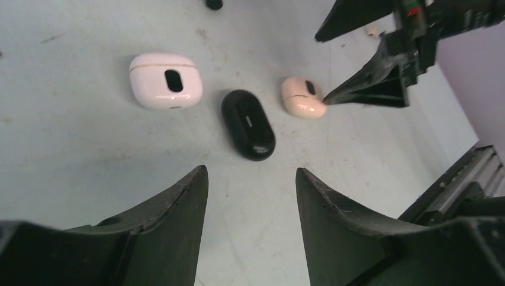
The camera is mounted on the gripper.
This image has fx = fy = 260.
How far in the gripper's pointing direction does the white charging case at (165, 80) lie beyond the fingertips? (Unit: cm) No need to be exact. 7 centimetres
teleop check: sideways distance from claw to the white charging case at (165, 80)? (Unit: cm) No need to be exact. Left by 6 centimetres
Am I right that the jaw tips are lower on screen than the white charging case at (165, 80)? Yes
